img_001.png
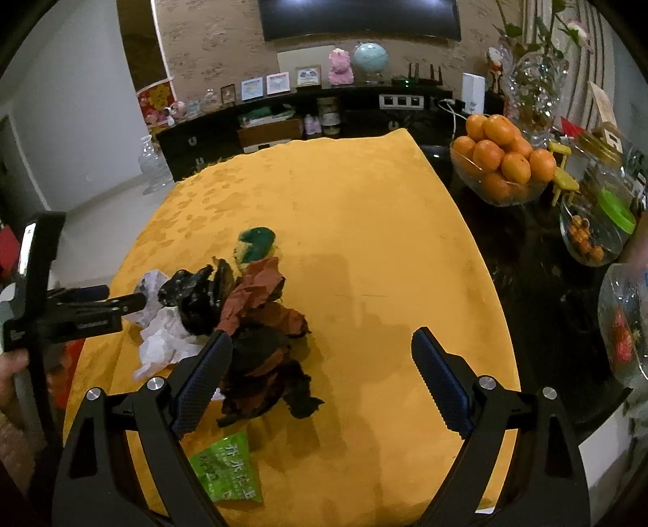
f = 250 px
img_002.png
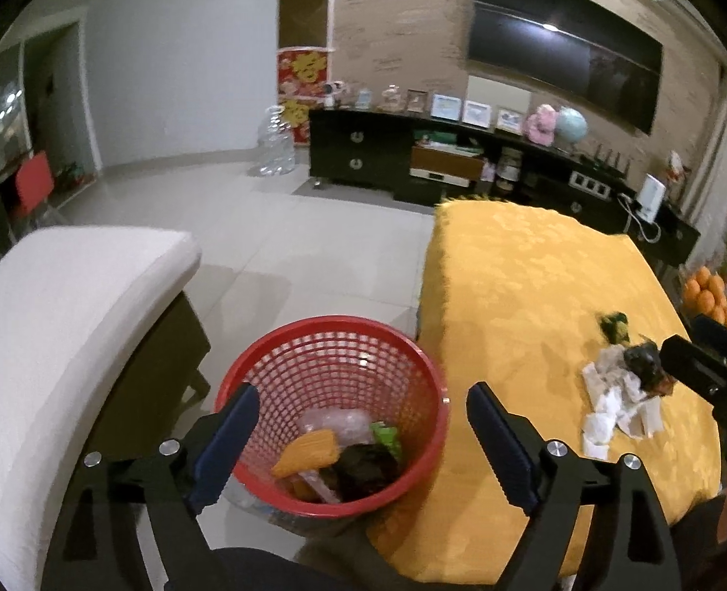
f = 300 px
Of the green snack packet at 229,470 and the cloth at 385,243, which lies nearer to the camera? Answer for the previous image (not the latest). green snack packet
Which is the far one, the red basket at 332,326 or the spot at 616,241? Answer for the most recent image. spot at 616,241
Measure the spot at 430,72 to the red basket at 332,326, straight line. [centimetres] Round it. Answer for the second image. 167
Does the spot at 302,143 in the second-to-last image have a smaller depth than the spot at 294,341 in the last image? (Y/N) N.
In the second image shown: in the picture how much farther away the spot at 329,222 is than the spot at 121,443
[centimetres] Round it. 95
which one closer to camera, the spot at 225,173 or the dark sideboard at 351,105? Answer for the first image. spot at 225,173
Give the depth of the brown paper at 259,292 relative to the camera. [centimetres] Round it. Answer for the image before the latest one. 16
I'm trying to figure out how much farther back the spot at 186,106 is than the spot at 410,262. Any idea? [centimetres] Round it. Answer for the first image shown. 86
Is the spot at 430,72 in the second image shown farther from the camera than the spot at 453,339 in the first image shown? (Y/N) Y.
